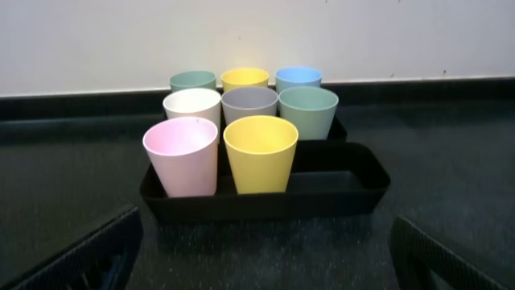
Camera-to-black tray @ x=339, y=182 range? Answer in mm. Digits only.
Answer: 336
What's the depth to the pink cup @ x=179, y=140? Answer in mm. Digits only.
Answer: 297
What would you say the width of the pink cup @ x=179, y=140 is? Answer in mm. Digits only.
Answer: 65
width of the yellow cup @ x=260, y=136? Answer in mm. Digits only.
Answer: 64
